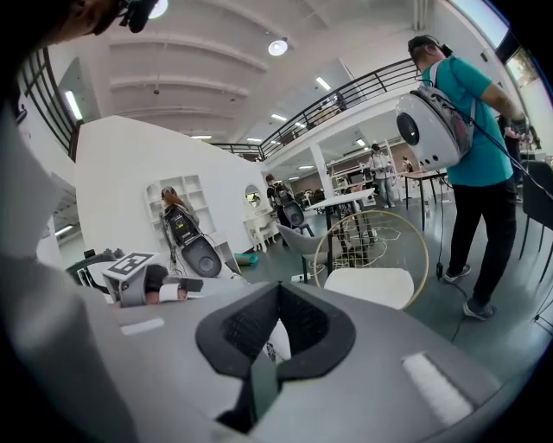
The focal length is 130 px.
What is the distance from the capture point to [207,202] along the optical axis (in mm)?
2164

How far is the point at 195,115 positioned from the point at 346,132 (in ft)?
20.716

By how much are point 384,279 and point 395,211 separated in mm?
2824

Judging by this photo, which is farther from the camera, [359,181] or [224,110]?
[224,110]

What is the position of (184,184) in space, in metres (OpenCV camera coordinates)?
(-1.557, -0.565, 1.846)

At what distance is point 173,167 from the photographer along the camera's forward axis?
5.769ft

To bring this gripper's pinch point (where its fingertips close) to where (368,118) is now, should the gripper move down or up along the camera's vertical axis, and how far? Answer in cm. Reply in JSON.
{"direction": "up", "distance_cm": 262.8}

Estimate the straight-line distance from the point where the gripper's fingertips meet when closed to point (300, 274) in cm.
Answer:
152.1

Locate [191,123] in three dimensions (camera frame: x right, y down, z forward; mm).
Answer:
(-4210, -4607, 4747)

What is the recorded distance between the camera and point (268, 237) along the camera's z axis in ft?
8.858

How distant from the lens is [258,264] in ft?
6.888

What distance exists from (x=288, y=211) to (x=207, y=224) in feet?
4.653

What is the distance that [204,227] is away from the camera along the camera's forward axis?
6.756 feet

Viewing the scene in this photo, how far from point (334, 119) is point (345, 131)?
0.448 metres

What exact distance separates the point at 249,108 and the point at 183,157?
199.19 inches

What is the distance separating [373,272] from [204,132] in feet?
27.719

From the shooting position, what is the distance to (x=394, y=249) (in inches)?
47.65

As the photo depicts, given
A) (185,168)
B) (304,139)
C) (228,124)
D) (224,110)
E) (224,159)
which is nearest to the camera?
(185,168)

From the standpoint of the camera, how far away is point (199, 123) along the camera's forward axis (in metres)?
5.002

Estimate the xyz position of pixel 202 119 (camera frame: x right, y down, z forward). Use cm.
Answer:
(-368.9, -479.9, 488.7)

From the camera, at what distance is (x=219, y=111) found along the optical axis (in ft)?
15.432

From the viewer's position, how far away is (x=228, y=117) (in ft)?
17.588

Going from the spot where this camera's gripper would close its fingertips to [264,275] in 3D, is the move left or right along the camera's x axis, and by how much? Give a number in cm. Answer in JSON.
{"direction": "left", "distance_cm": 18.4}

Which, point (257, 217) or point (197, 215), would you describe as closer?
point (197, 215)

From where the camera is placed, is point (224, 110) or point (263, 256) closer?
point (263, 256)

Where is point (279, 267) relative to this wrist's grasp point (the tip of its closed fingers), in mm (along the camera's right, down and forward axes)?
(16, 637, 1674)

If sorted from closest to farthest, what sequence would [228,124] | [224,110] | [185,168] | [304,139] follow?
[185,168], [304,139], [224,110], [228,124]
